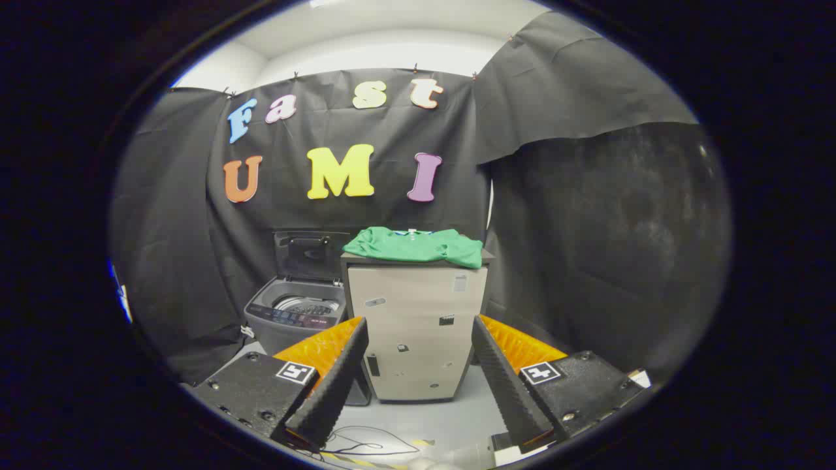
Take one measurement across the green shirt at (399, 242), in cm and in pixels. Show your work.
Physical size ≈ 33.8 cm
Endpoints: (355, 238), (481, 250)
Size in pixels = √((481 - 355)² + (250 - 238)²) = 127 px
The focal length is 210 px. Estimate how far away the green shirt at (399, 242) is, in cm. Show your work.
Depth = focal length · physical size / size in pixels = 210 · 33.8 / 127 = 55.9 cm
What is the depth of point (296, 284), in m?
0.728
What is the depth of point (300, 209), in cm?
98.6
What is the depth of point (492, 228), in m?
1.083
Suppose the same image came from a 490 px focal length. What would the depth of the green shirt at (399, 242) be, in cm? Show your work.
Depth = focal length · physical size / size in pixels = 490 · 33.8 / 127 = 130.4 cm
